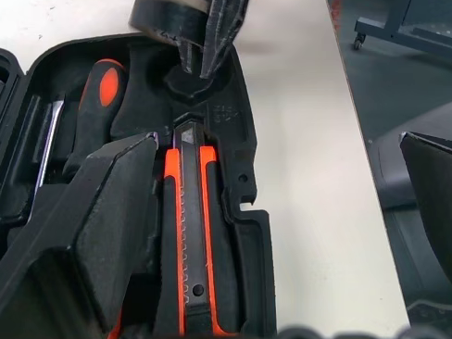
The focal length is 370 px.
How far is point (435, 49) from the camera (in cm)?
114.3
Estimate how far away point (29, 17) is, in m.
0.310
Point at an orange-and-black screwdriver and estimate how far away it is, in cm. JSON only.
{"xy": [97, 102], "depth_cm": 22.2}
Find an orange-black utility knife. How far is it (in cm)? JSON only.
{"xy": [190, 244], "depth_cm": 17.2}
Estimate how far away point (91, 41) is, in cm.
25.0
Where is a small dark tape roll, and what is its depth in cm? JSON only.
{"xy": [164, 12], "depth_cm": 19.9}
